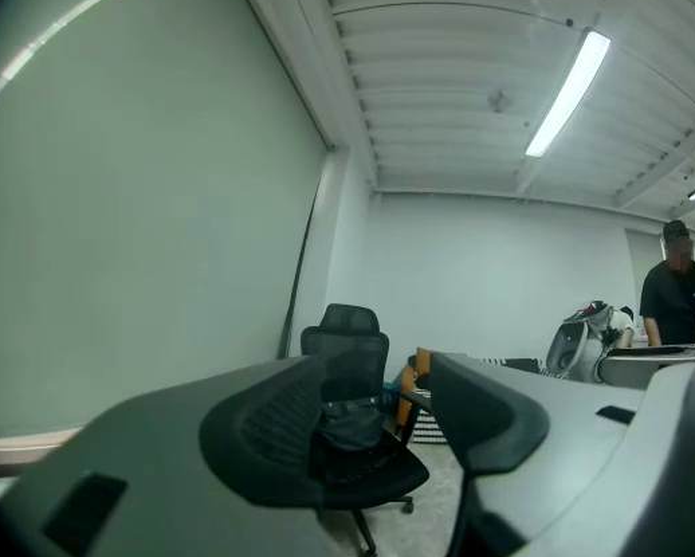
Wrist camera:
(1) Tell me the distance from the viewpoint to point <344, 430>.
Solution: That's 3.1 feet.
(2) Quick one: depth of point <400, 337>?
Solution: It's about 8.2 feet away.
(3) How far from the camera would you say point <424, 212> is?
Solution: That's 8.5 feet.
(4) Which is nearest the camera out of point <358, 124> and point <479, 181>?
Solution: I'd say point <358, 124>.
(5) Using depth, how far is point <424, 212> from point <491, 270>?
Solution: I'd say 4.0 feet.
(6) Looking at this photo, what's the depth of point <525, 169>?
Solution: I'd say 5.6 feet.
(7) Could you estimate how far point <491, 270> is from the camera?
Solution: That's 7.4 feet.
